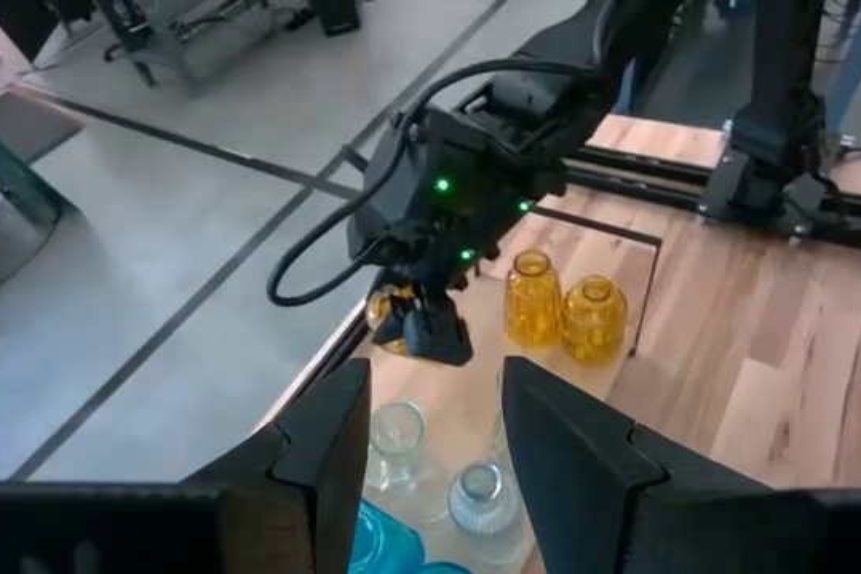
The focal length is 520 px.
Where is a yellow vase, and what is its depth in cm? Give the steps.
Location: (532, 280)
Edge pixels: (507, 298), (561, 298)
Apparent size = 561 - 507 = 54 px
Physical size ≈ 5.4 cm
Depth = focal length × physical size / apparent size = 520 × 5.4 / 54 = 52.0 cm
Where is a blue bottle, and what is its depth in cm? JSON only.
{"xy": [387, 552], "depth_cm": 38.0}
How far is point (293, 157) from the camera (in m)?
2.622
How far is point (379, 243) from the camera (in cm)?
38.1
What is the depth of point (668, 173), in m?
0.739
